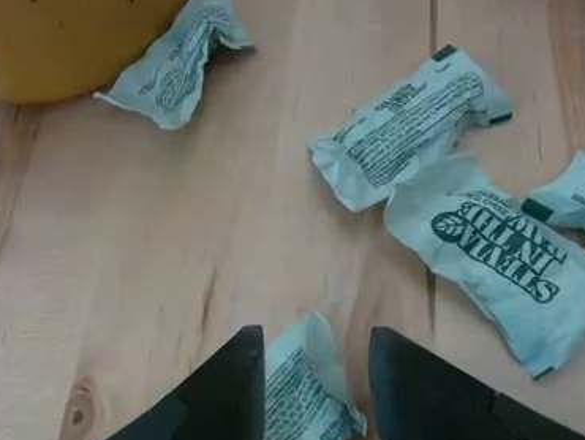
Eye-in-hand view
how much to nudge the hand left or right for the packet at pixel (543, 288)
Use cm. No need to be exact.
Seen from the wrist camera, the packet at pixel (543, 288) is offset from the fingertips by 5 cm to the right.
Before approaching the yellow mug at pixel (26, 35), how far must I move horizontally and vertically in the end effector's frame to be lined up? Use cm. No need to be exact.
The in-plane displacement from the gripper axis to the yellow mug at pixel (26, 35) amounts to 8 cm to the left and 7 cm up.
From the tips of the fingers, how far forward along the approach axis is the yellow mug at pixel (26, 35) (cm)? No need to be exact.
To be level with the yellow mug at pixel (26, 35), the gripper must still advance 5 cm.
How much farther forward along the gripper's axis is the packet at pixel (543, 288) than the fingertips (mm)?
The approach depth from the fingertips to the packet at pixel (543, 288) is about 9 mm.
